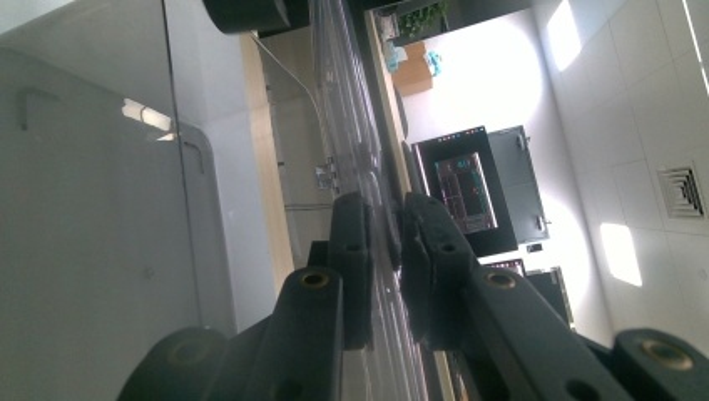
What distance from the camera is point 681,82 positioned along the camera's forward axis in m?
2.279

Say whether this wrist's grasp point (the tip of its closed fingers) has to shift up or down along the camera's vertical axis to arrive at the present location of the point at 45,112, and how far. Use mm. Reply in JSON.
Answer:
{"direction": "up", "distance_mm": 49}

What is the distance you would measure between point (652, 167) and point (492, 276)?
3.389 m

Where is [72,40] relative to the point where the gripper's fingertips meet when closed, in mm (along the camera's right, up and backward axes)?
(-121, 70, -32)

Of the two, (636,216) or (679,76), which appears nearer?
(679,76)

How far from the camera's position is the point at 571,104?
139.56 inches

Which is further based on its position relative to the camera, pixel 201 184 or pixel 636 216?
pixel 636 216

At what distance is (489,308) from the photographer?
0.062m

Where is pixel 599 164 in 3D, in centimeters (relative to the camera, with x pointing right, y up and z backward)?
(224.2, 32.1, -329.4)

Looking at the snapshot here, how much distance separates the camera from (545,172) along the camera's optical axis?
12.195 feet

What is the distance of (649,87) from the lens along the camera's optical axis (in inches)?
99.91

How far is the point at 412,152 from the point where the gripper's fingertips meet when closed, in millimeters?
1718

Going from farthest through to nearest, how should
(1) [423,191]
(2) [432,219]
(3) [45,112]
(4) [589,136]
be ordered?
(4) [589,136]
(1) [423,191]
(3) [45,112]
(2) [432,219]

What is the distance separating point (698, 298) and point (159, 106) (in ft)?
11.354

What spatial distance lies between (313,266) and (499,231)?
5.602 ft

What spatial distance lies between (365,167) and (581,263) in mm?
4278

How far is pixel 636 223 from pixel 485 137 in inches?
86.02

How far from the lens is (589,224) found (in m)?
3.656

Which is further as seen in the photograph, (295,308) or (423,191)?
(423,191)

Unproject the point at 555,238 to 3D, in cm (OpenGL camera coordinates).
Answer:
(206.4, -39.3, -369.4)

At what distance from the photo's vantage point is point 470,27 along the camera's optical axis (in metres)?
3.855

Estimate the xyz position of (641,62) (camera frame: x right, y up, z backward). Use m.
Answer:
(2.048, 0.978, -2.569)

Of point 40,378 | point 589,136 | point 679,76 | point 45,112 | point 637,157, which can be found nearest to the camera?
point 40,378

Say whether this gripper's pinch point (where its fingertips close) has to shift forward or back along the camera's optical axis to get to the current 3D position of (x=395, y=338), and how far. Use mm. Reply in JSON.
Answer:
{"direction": "back", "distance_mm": 24}

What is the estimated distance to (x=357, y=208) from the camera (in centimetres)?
9.4

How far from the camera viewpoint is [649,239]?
2852mm

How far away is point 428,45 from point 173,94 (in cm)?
406.9
